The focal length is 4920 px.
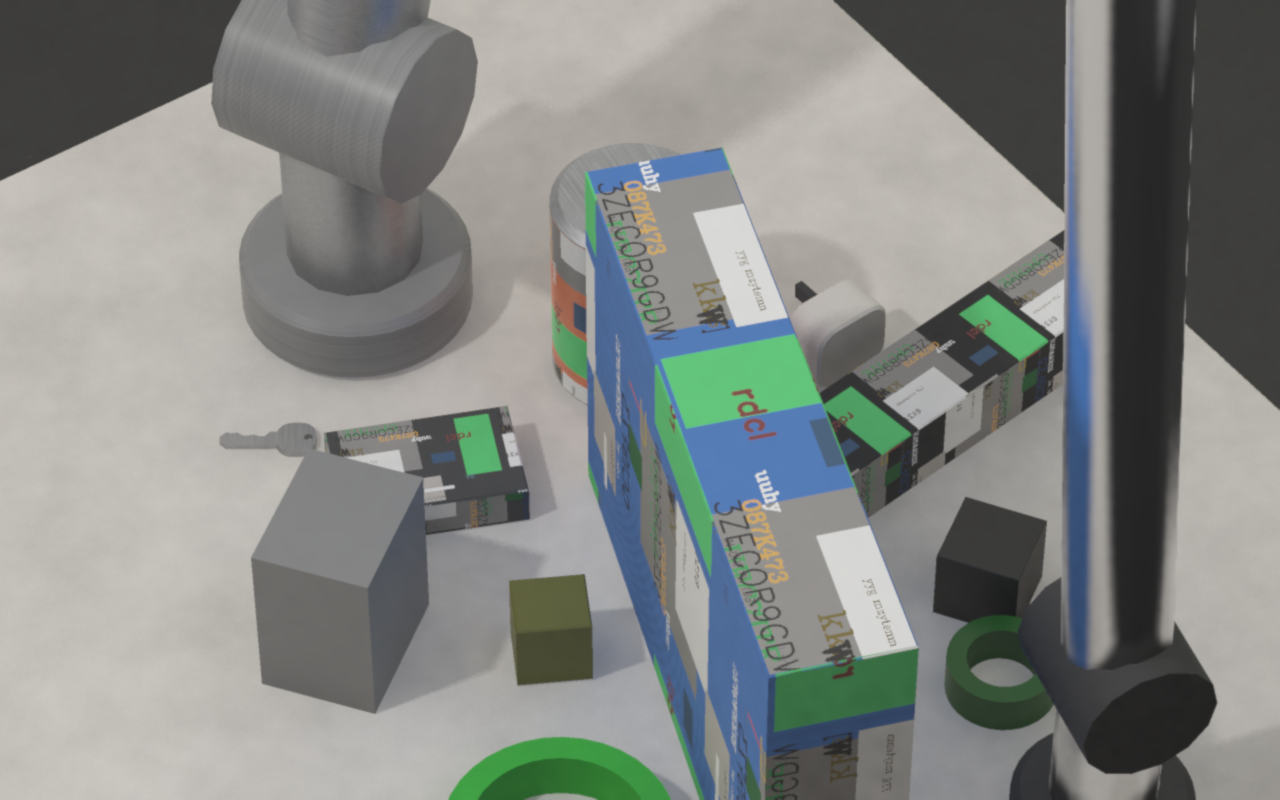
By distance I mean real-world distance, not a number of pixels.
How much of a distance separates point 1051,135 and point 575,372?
1.462m

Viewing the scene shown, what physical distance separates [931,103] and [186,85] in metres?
1.384

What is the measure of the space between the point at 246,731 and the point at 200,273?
0.924ft

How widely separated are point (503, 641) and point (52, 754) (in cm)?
20.4

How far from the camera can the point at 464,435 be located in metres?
2.228

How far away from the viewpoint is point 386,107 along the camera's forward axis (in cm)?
216.1

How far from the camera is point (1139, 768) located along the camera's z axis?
2.010 m

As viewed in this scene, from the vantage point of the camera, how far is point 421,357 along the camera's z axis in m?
2.280

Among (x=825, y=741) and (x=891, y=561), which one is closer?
(x=825, y=741)

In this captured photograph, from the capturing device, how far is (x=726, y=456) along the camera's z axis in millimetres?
1984

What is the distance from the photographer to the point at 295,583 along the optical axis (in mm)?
2096

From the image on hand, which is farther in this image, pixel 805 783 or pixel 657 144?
pixel 657 144

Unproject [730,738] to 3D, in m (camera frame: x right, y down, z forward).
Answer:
(0.037, 0.138, 2.010)

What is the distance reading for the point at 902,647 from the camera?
1.915 metres

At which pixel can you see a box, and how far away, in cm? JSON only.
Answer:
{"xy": [735, 501], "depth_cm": 196.8}

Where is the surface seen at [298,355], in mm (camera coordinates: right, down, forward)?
(-158, -21, 2274)

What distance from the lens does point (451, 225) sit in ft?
7.545

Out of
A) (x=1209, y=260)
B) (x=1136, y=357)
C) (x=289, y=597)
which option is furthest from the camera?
(x=1209, y=260)
